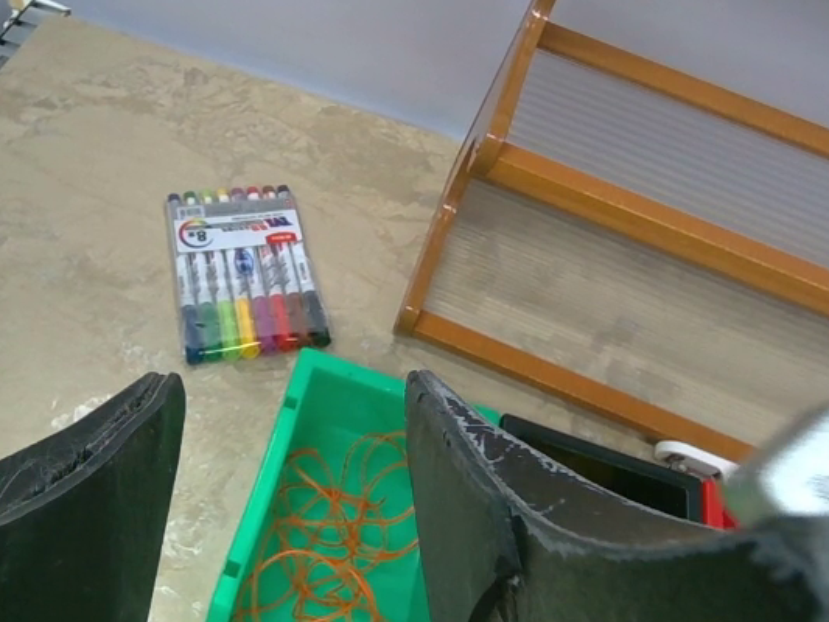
fingertip approach distance the marker pack near [251, 302] (mm):
222
side shift to align with the marker pack near [251, 302] (mm; positive means left):
+46
